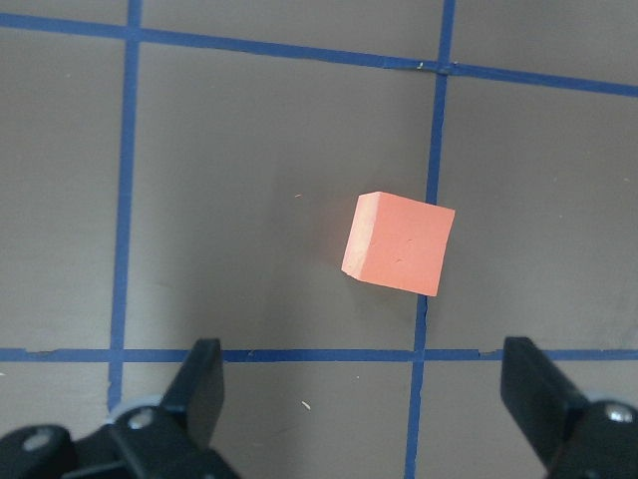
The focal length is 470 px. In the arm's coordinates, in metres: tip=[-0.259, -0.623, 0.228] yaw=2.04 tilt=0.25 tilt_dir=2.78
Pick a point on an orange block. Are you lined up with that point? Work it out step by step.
Orange block: at (395, 249)
Going straight down, the gripper lands at: (299, 275)
Gap right in the picture ~ 0.060 m
Gap up in the picture ~ 0.023 m
Picture right, in the arm's axes = (cos(yaw), sin(yaw)) = (cos(2.04), sin(2.04)) = (-0.452, 0.892)
Picture up, in the arm's axes = (-sin(yaw), cos(yaw)) = (-0.892, -0.452)
Move = gap right * picture right + gap up * picture up = 0.060 * (-0.452, 0.892) + 0.023 * (-0.892, -0.452) = (-0.048, 0.043) m
New position = tip + move = (-0.259, -0.623) + (-0.048, 0.043) = (-0.307, -0.580) m
Distance to move = sqrt((-0.048)**2 + 0.043**2) = 0.064 m
Lined up (within 0.02 m)? 0.064 >= 0.02, so no
